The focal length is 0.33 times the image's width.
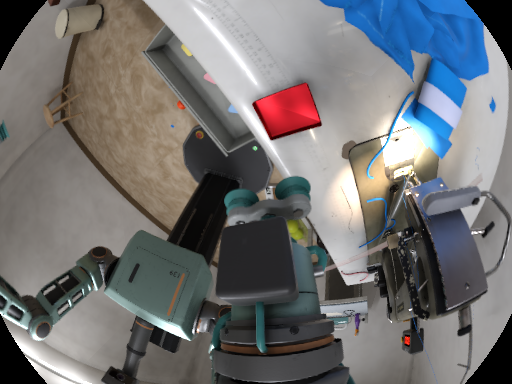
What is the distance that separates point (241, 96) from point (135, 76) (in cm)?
129.6

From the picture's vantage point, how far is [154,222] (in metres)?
2.259

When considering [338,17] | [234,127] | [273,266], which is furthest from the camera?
[234,127]

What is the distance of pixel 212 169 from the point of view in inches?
39.47

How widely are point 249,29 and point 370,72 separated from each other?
15.4cm

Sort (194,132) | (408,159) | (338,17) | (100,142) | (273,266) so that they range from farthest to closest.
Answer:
(100,142)
(194,132)
(408,159)
(338,17)
(273,266)

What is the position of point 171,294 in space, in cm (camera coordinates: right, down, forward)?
(-23.4, 28.4, 37.4)

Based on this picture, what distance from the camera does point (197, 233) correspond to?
2.376 ft

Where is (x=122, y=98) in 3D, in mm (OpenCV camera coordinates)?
(-1121, -785, 970)

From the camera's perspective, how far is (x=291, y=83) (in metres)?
0.178

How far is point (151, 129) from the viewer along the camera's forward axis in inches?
45.89

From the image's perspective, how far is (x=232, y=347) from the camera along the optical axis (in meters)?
0.053

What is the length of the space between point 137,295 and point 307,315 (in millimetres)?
514

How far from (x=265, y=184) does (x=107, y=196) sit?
87.19 inches

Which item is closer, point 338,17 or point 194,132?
point 338,17

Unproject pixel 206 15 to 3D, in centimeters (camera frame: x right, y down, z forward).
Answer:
(-6.1, -21.9, 12.4)

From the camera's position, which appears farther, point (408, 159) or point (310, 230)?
point (310, 230)

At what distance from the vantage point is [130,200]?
2.011 metres

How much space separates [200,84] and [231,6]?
0.621 feet

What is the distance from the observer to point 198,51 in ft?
0.532

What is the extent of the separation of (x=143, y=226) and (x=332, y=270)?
2470 mm

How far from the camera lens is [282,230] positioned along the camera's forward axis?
0.229ft

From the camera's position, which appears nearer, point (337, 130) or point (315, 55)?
point (315, 55)
